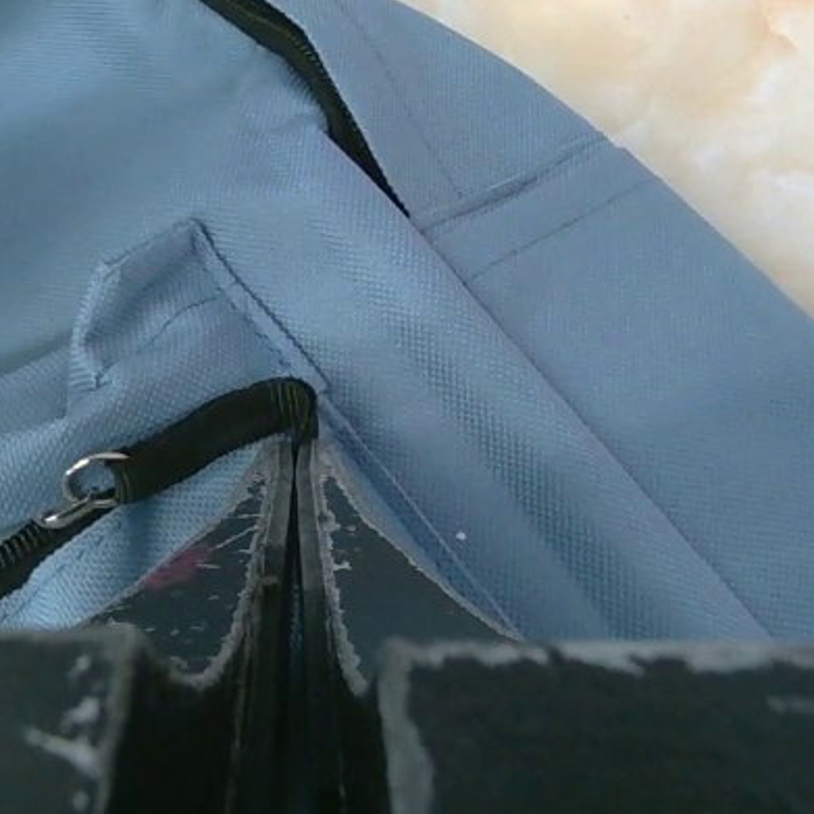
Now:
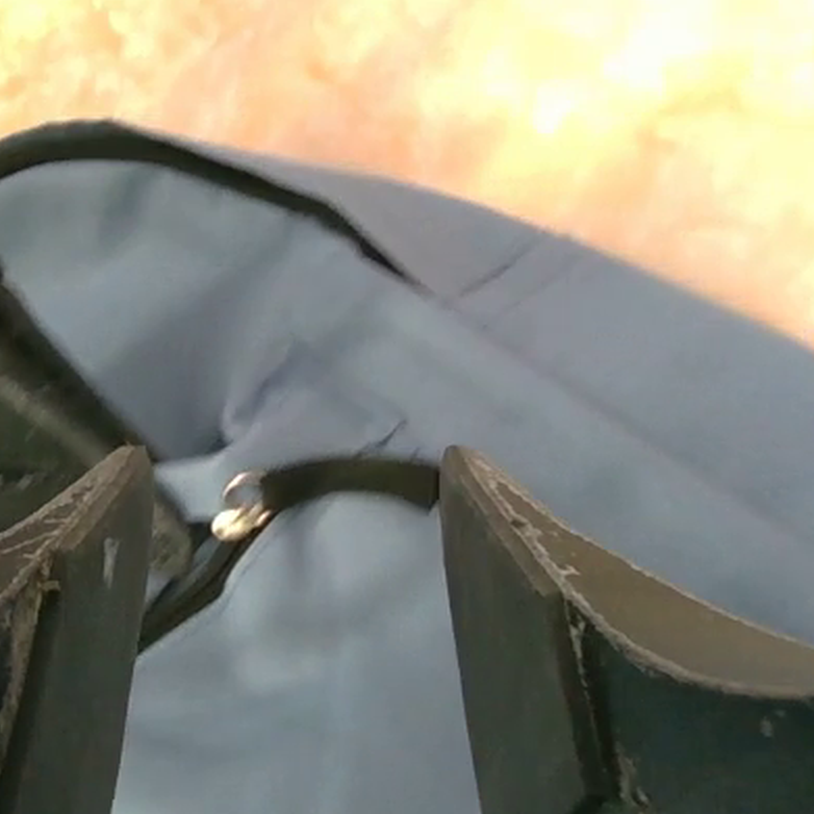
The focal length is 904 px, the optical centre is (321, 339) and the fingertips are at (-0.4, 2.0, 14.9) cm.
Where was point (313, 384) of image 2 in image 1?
[209, 311]
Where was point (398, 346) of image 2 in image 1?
[342, 279]
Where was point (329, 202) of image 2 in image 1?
[309, 37]
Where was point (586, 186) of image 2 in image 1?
[654, 70]
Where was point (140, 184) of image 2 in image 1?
out of view
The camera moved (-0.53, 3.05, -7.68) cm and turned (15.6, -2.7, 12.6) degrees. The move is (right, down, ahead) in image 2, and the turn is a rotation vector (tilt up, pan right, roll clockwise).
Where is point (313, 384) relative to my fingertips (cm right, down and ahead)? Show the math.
Same point in image 1: (209, 311)
Lens distortion: small
Corrected for the turn = (209, 311) rotated by (-15.6, 2.7, -12.6) degrees = (273, 581)
Shift in y = 581 − 384 = 197 px
Pixels from centre = 581 − 339 = 242 px
Depth = (focal length × move down − pixels from centre × move ahead) / shift = (904 × 3.05 − 242 × (-7.68)) / 197 = (2757.2 − (-1858.56)) / 197 = 4615.76 / 197 = 23.4 cm
Right of the camera = (x − centre x) × depth / focal length = (313 − 321) × 23.4 / 904 = -0.2 cm
Down from the camera = (y − centre y) × depth / focal length = (384 − 339) × 23.4 / 904 = 1.2 cm
Offset = (right, down, depth) − fingertips = (-0.2, 1.2, 23.4) − (-0.4, 2.0, 14.9) = (0.2, -0.8, 8.5) cm
Between the fingers? no
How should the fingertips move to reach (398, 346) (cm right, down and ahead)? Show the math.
Same point in image 1: (342, 279)
Lens distortion: small
Corrected for the turn = (342, 279) rotated by (-15.6, 2.7, -12.6) degrees = (399, 518)
Shift in y = 518 − 346 = 172 px
Pixels from centre = 518 − 339 = 179 px
Depth = (focal length × move down − pixels from centre × move ahead) / shift = (904 × 3.05 − 179 × (-7.68)) / 172 = (2757.2 − (-1374.72)) / 172 = 4131.92 / 172 = 24.0 cm
Right of the camera = (x − centre x) × depth / focal length = (398 − 321) × 24.0 / 904 = 2.0 cm
Down from the camera = (y − centre y) × depth / focal length = (346 − 339) × 24.0 / 904 = 0.2 cm
Offset = (right, down, depth) − fingertips = (2.0, 0.2, 24.0) − (-0.4, 2.0, 14.9) = (2.4, -1.8, 9.1) cm
Between the fingers? no
